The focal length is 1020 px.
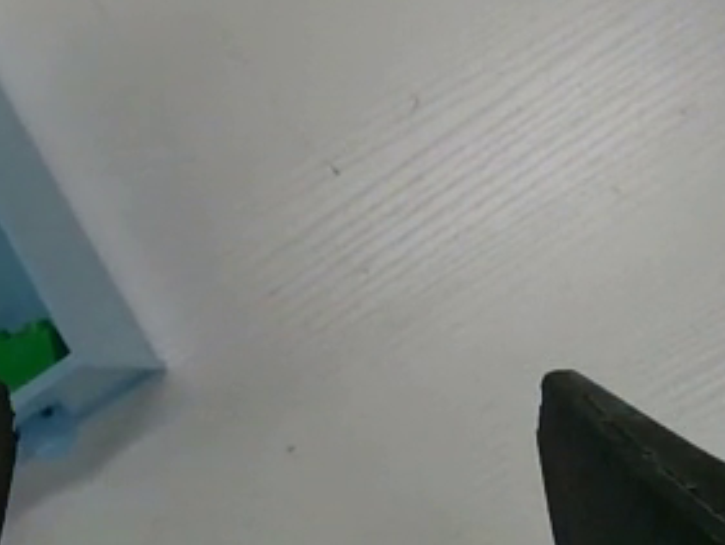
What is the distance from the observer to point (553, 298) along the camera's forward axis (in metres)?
0.349

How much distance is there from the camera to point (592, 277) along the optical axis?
0.348 meters

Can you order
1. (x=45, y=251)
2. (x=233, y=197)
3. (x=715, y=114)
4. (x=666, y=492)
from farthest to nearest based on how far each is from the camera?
(x=233, y=197), (x=715, y=114), (x=45, y=251), (x=666, y=492)

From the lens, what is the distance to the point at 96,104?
384 mm

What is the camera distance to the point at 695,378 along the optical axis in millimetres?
339

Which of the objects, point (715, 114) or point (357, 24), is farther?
point (357, 24)

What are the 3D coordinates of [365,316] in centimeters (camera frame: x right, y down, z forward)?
(0.0, 1.5, 35.8)

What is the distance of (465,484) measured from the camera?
346 mm

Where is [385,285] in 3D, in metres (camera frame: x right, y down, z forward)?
(0.008, 0.004, 0.359)

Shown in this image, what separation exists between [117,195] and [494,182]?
139mm

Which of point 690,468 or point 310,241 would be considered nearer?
point 690,468

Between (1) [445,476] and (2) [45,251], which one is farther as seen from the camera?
(1) [445,476]

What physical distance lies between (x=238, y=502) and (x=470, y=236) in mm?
124

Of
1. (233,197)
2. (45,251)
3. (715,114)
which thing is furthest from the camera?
(233,197)

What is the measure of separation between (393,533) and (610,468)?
0.244 metres

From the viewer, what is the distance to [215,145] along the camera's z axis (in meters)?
0.374

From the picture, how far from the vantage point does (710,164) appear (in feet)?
1.135

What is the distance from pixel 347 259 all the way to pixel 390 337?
31 millimetres

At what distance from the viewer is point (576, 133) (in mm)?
354

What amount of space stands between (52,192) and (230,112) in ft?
0.237

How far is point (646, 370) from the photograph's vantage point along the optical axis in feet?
1.121

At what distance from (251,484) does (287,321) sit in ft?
0.192

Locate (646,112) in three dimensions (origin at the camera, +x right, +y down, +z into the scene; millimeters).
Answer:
(96, -54, 352)
